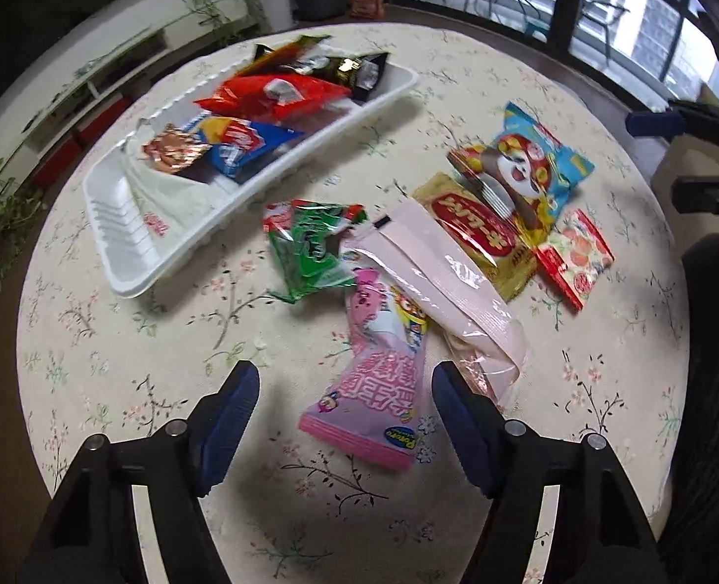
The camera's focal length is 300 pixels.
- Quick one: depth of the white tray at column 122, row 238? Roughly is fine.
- 19 centimeters
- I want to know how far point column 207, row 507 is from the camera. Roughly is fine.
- 13 centimeters
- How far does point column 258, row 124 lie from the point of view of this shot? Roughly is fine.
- 19 centimeters
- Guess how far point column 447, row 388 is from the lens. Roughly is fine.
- 10 centimeters
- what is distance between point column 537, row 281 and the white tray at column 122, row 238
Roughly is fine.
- 31 centimeters
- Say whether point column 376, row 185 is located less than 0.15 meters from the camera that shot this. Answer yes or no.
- no
